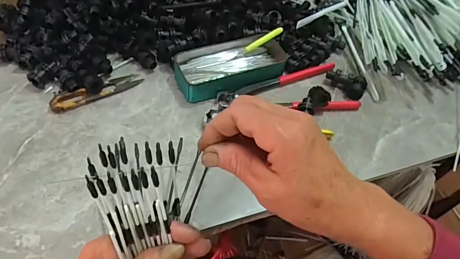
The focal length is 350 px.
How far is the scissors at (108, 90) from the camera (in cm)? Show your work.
Opposite edges: (49, 106), (144, 79)
True size across the view ≈ 12.9 cm
Size in pixels = √((144 − 49)² + (106 − 79)²) = 99 px
Depth = focal length × true size ÷ size in pixels = 350 × 12.9 ÷ 99 = 45.6 cm
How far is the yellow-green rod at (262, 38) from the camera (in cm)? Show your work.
Opposite edges: (245, 50), (283, 28)
True size across the view ≈ 6.4 cm
Size in pixels = √((283 − 245)² + (50 − 28)²) = 44 px
Depth = focal length × true size ÷ size in pixels = 350 × 6.4 ÷ 44 = 50.9 cm
